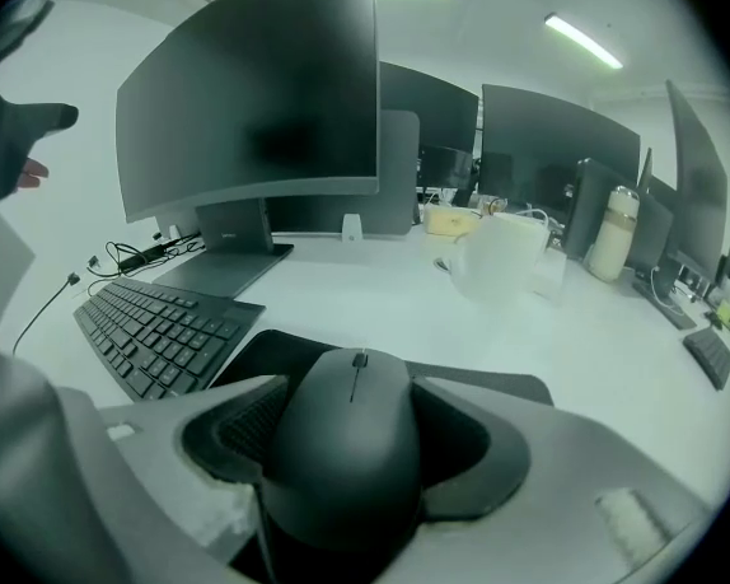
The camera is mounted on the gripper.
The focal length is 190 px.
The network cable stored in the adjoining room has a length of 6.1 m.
Q1. Compute the norm of the vector from the black mouse at (349,448) to the point at (229,230).
A1. 36.6 cm.

Q2. The point at (349,386) — depth?
A2. 10.1 cm.

Q3. how far the point at (385,370) from the point at (182,328)
A3. 18.6 cm.

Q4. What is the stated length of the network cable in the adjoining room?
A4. 6.1 m

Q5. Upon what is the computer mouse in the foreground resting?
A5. The mouse is resting on a black mouse pad.

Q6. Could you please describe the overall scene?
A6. The scene is an office workspace with a white desk, viewed through a strongly curved wide-angle lens. A dark mouse is in the foreground between the gripper's jaws, with a black keyboard and a large monitor to the left. Further monitors, a pale bottle and assorted small items are visible towards the back and right, beneath a ceiling light.

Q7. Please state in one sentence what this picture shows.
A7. The picture shows a white office desk with computer monitors, a black keyboard and a dark computer mouse, seen through a wide-angle camera with a gripper in the foreground.

Q8. Compare the black mouse at (349,448) with the point at (368,194): which one is closer to the camera?
A8. The black mouse at (349,448).

